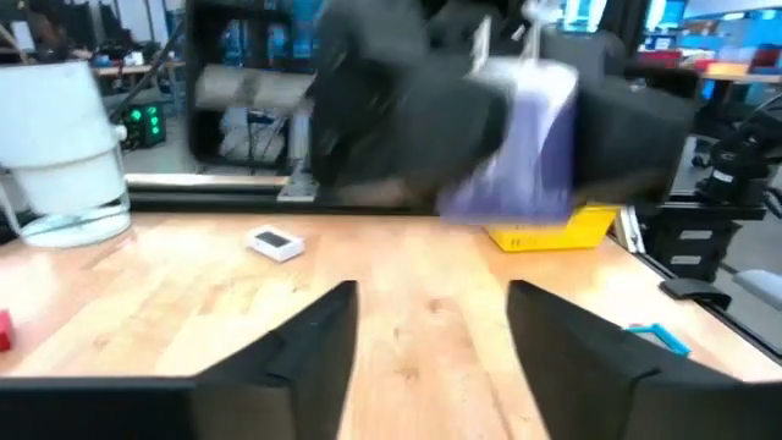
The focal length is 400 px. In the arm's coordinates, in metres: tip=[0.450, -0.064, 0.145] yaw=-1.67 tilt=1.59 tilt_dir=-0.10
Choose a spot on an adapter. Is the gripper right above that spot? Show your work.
Adapter: at (526, 146)
Going straight down, the gripper lands: below the image
Gap right in the image: about 0.018 m
Gap up in the image: about -0.010 m (as if seen from straight overhead; perspective puts the point's pixel above the landing spot)
Image right, in the arm's axes = (cos(yaw), sin(yaw)) = (cos(-1.67), sin(-1.67)) = (-0.099, -0.995)
Image up, in the arm's axes = (-sin(yaw), cos(yaw)) = (0.995, -0.099)
Move = gap right * image right + gap up * image up = 0.018 * (-0.099, -0.995) + (-0.010) * (0.995, -0.099) = (-0.012, -0.017) m
New position = tip + move = (0.450, -0.064) + (-0.012, -0.017) = (0.438, -0.081) m
Distance to move = sqrt((-0.012)^2 + (-0.017)^2) = 0.021 m
Lined up (within 0.02 m)? 0.021 >= 0.02, so no
